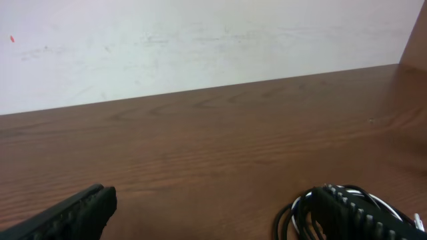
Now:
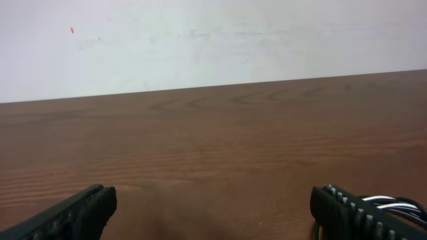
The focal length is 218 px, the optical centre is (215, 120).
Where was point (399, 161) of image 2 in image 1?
[347, 152]
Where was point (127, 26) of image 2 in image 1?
[78, 34]
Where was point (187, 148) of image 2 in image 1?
[148, 157]
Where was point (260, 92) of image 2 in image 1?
[222, 95]
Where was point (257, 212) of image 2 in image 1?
[220, 215]
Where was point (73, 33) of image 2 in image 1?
[13, 42]
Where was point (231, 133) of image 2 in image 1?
[194, 138]
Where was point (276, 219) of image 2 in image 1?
[239, 219]
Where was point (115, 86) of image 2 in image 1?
[68, 97]
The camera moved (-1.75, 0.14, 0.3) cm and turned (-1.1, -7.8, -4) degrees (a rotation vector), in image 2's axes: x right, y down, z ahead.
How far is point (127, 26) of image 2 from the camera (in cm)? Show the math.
Same point in image 1: (78, 34)
Lens distortion: small
With the camera's turn undone = (78, 34) rotated by (1.1, 7.8, 4) degrees = (121, 27)
Parallax in x = 121 - 127 = -6 px, too small to triangulate
Estimated depth ~ 51.1 cm
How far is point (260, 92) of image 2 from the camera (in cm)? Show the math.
Same point in image 1: (222, 95)
Lens distortion: small
With the camera's turn undone = (222, 95) rotated by (1.1, 7.8, 4) degrees = (254, 92)
Parallax in x = 254 - 260 = -6 px, too small to triangulate
Estimated depth ~ 58.8 cm
